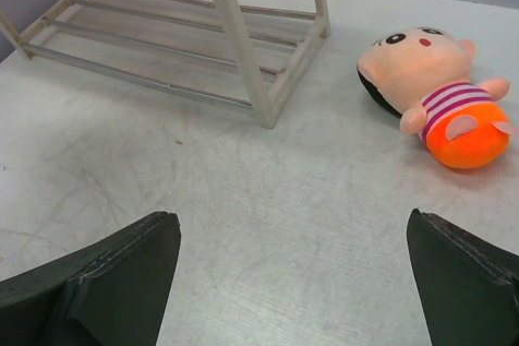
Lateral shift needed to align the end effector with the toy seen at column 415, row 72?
12.4 centimeters to the right

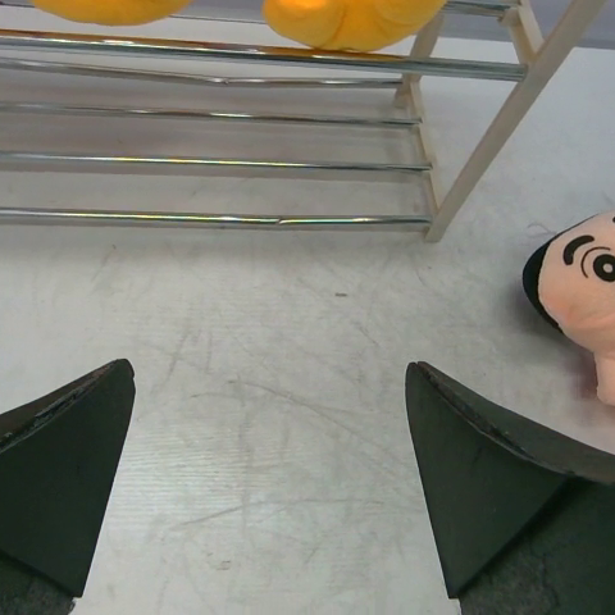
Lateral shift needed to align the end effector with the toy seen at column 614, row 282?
24.0 centimeters to the right

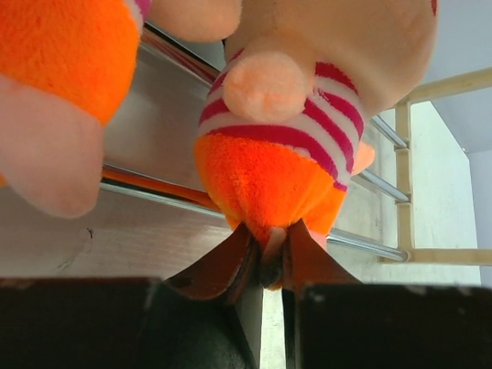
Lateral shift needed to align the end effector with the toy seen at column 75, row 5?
2.8 centimeters to the left

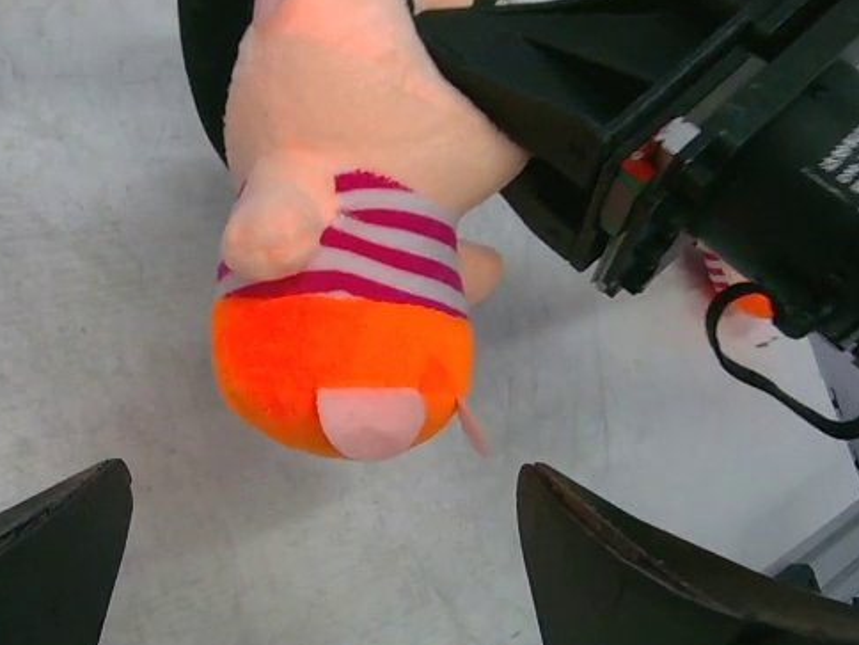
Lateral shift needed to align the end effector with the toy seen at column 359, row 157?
0.6 centimeters to the right

